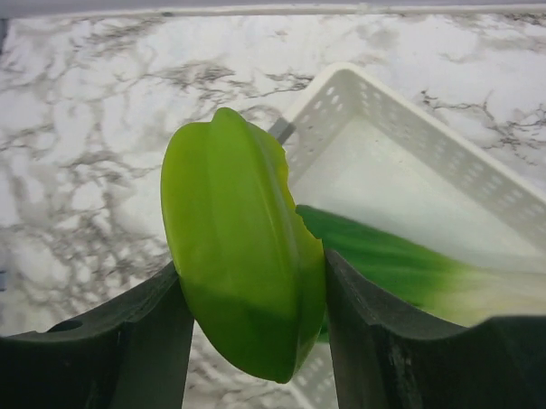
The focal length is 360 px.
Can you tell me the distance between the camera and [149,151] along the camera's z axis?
435 millimetres

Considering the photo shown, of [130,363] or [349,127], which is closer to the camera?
[130,363]

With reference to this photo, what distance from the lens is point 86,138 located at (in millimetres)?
478

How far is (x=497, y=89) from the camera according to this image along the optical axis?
0.306 m

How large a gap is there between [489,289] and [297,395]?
0.501 ft

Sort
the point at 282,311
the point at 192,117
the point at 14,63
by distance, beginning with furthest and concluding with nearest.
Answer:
the point at 14,63, the point at 192,117, the point at 282,311

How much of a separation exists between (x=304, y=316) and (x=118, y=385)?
0.197 ft

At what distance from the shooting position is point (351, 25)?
1.198ft

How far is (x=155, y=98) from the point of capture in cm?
44.5

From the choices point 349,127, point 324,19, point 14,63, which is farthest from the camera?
point 14,63

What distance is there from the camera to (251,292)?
4.20 inches

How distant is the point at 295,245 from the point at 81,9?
57.7cm

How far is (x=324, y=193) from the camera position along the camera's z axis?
34.7cm

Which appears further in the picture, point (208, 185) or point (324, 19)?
point (324, 19)

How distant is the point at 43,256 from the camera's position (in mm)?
473

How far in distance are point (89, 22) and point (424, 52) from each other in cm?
45.9

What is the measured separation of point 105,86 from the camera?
480 mm

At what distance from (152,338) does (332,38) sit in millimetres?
363

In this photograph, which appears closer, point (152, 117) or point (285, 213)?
point (285, 213)

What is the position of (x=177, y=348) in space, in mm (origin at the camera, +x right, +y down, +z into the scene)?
(-30, 44, 109)

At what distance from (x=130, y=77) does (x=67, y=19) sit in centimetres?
17.5

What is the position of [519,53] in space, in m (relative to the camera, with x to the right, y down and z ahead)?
(0.214, -0.131, 0.305)

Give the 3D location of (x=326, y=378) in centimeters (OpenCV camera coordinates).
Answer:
(4.3, 13.9, 27.8)
